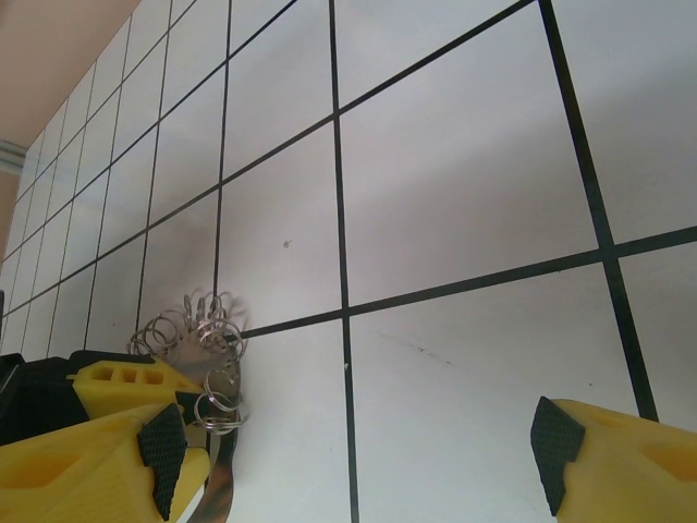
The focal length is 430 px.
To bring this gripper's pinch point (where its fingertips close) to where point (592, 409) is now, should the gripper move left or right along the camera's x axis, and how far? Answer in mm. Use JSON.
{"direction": "right", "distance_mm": 46}

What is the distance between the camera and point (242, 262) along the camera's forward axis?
0.24 metres

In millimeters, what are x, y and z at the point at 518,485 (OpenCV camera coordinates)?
(50, 64, 125)

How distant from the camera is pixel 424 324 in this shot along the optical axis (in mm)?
157

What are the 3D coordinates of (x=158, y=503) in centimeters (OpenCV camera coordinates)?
(-3.7, 4.6, 8.3)

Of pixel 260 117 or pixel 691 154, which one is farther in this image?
pixel 260 117

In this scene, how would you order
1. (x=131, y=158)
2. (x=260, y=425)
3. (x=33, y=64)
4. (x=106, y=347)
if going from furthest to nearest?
(x=33, y=64), (x=131, y=158), (x=106, y=347), (x=260, y=425)

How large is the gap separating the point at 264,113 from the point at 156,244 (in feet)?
0.44

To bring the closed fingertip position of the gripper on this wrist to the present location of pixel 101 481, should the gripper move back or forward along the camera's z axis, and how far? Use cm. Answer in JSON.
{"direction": "back", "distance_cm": 2.8}

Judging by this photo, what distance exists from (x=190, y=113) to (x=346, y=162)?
0.19 meters

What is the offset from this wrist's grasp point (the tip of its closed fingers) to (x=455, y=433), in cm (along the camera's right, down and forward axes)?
(3.3, 2.0, 4.7)

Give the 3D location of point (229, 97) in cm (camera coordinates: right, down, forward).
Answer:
(-8.1, -11.5, 29.2)

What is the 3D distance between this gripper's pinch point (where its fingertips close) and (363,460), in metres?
0.08

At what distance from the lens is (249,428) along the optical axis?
0.21m

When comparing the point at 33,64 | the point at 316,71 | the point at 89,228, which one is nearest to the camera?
the point at 316,71

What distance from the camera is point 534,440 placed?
3.67 inches

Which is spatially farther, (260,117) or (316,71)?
(260,117)

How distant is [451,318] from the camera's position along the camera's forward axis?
0.15 metres

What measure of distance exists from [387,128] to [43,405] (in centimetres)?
20.0

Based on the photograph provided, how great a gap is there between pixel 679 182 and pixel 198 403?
20.5 cm

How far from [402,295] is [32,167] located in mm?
752

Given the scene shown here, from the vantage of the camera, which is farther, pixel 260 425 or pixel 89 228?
pixel 89 228

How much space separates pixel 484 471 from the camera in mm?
132

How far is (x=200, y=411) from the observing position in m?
0.21

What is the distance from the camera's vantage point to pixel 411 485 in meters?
0.15

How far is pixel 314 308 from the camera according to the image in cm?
19.5

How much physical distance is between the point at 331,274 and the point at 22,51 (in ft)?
2.06
